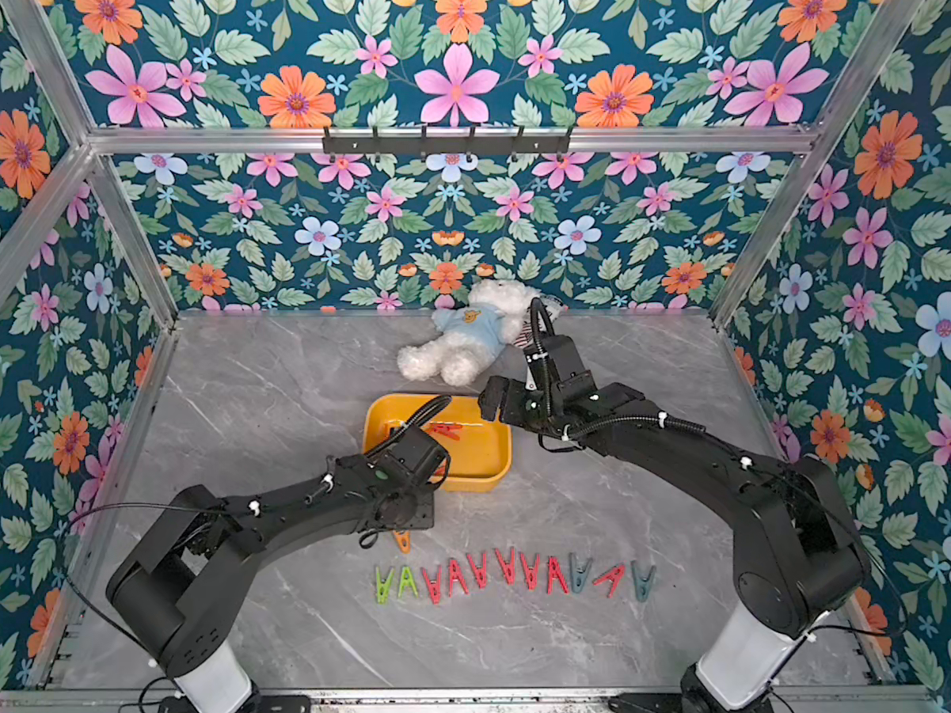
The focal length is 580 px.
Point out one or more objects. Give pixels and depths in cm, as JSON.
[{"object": "black hook rail", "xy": [377, 146], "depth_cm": 93.6}]
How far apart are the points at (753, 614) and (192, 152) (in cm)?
100.9
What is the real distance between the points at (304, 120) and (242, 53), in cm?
12.9
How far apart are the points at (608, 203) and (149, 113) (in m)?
0.800
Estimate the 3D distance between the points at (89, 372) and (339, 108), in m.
0.619
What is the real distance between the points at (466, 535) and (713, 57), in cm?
81.7
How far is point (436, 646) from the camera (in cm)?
82.0
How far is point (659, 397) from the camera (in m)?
1.089
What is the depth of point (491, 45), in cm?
84.6
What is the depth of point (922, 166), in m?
0.779
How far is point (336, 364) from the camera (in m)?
1.147
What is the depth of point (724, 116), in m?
0.937
